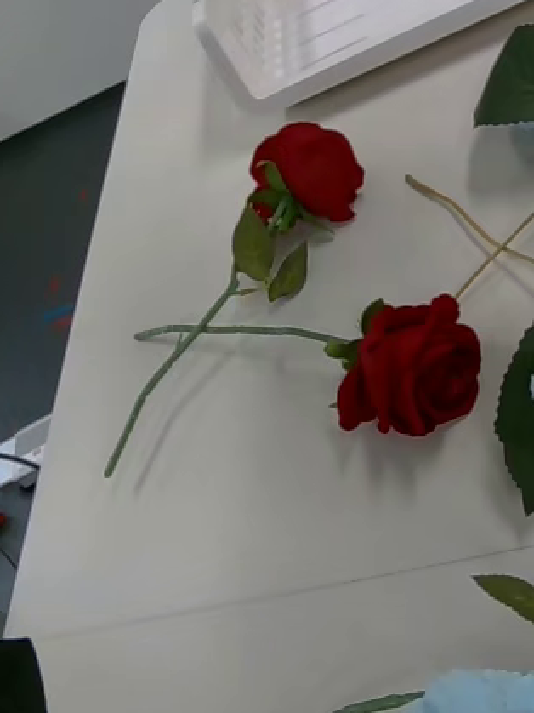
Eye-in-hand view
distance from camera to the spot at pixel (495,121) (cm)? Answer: 43.2cm
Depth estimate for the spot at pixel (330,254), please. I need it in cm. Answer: 51.1cm
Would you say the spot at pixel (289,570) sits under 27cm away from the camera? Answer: No
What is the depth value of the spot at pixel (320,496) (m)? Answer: 0.407m
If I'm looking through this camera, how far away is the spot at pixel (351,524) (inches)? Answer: 15.2in
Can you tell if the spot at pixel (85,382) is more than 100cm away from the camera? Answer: No
